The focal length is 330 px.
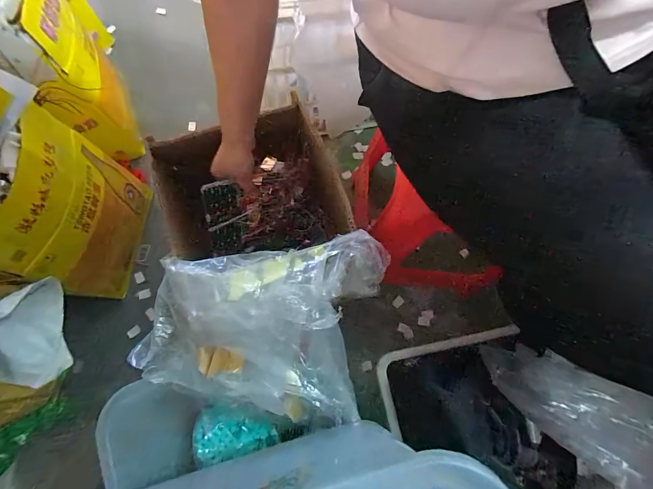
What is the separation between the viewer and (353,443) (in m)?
0.499

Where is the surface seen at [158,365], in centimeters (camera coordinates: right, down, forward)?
(-25.7, 18.6, 50.6)

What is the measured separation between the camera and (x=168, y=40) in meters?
1.462

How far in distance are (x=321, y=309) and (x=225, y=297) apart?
0.142m

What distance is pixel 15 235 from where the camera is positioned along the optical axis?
1.690 ft

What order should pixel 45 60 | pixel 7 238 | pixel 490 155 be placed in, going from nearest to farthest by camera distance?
pixel 490 155, pixel 7 238, pixel 45 60

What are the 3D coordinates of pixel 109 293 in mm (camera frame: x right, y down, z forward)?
(-515, 116, 785)

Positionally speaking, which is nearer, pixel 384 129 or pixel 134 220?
pixel 384 129

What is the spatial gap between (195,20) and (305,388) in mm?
1722

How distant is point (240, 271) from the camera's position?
0.474 meters

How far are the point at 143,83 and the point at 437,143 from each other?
143.3cm

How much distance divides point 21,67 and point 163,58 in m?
0.993

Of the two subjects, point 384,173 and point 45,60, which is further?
point 384,173

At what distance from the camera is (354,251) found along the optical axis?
49.0cm

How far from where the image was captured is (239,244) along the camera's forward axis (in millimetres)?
627

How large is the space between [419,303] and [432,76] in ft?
2.125

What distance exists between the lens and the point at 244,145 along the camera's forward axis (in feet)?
1.751

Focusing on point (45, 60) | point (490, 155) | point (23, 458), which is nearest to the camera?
point (490, 155)

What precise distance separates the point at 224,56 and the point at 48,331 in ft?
1.706

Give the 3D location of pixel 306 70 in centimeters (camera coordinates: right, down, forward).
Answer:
(-4.1, -36.6, 69.3)

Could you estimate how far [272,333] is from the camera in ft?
1.469

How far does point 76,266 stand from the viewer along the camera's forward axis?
2.123ft
